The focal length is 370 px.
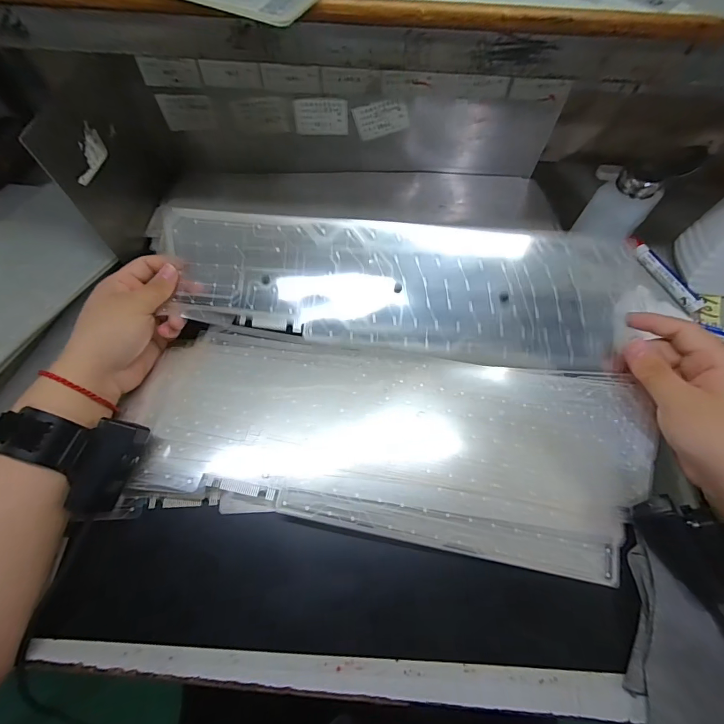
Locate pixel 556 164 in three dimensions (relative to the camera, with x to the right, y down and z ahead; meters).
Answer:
(0.294, -0.299, 0.564)

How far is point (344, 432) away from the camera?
0.327 meters

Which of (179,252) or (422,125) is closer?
(179,252)

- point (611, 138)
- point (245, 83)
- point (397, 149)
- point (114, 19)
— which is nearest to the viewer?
point (114, 19)

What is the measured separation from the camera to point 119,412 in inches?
13.45

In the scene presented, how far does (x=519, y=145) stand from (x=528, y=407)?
32.2 cm

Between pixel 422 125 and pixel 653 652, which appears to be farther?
pixel 422 125

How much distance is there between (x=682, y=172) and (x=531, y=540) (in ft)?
1.280

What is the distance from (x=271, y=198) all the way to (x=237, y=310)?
235mm

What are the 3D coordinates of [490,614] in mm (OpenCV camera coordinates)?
(100, 195, 288)

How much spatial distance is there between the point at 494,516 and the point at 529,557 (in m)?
0.040

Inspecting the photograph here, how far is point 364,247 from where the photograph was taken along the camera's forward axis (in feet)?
1.123

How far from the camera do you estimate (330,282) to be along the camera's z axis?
34.7 centimetres

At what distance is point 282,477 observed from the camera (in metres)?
0.312

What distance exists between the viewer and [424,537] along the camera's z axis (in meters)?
0.298

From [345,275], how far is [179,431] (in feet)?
0.668

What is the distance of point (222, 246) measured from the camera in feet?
1.177

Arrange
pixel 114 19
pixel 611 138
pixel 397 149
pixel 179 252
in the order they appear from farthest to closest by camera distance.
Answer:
pixel 611 138
pixel 397 149
pixel 179 252
pixel 114 19

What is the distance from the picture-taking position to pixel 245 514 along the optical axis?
12.68 inches

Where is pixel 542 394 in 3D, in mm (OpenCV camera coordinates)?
(164, 30, 339)

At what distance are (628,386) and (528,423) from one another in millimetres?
88

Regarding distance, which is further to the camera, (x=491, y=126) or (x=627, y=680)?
(x=491, y=126)

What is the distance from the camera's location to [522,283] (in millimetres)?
327
